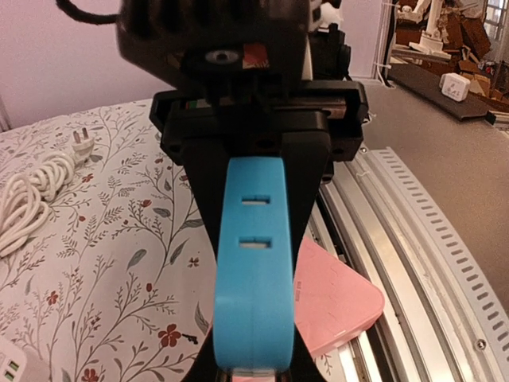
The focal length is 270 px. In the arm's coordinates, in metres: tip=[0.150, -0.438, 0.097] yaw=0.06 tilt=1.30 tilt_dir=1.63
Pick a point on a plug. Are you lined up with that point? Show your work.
Plug: pixel (83, 146)
Going straight down, the gripper lands at: (252, 327)
Gap right in the image ≈ -0.237 m
Gap up in the image ≈ 0.252 m
Image right, in the arm's axes = (cos(yaw), sin(yaw)) = (cos(0.06), sin(0.06)) = (0.998, 0.060)
Image up, in the arm's axes = (-sin(yaw), cos(yaw)) = (-0.060, 0.998)
Move = gap right × image right + gap up × image up = -0.237 × (0.998, 0.060) + 0.252 × (-0.060, 0.998) = (-0.252, 0.237) m
Goal = tip + move = (0.150, -0.438) + (-0.252, 0.237) = (-0.102, -0.201) m
Length of the move = √((-0.252)² + 0.237²) = 0.346 m
Lined up (within 0.02 m)? 0.346 ≥ 0.02, so no
